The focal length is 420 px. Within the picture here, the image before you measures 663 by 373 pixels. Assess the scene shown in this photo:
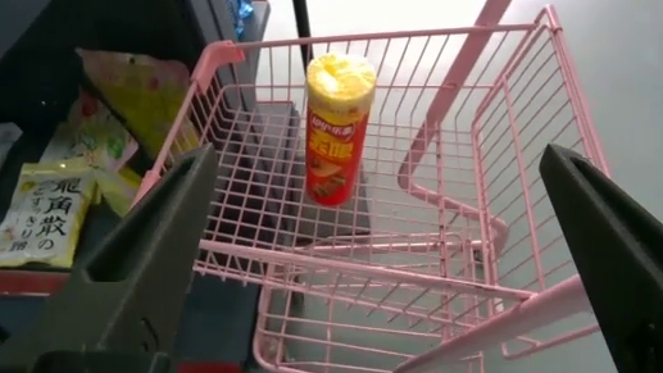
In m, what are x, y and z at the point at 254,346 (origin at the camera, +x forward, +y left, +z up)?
(0.793, 0.142, -0.298)

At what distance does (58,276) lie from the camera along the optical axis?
0.53 m

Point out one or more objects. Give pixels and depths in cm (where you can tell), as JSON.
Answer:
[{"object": "red can", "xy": [336, 128], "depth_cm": 37.6}, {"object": "pink cart", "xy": [372, 36]}]

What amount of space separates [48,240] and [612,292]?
2.011 ft

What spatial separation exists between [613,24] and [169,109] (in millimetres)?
1712

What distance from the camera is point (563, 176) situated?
10.8 cm

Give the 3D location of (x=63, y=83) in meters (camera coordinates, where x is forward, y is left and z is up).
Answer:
(0.601, 0.383, 0.147)

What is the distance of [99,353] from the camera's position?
0.07m

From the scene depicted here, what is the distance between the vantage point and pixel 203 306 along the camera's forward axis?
80.4 centimetres

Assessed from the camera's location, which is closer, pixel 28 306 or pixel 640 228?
pixel 640 228

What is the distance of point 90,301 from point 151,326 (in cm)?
1.5

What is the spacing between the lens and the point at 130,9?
49.2 centimetres

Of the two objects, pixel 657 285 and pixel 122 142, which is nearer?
pixel 657 285

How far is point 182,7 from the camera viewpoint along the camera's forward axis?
1.602 ft

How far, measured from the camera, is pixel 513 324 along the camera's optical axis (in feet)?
1.00

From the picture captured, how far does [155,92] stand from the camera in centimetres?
53.3

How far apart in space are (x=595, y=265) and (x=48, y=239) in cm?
61.0

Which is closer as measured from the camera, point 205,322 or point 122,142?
point 122,142
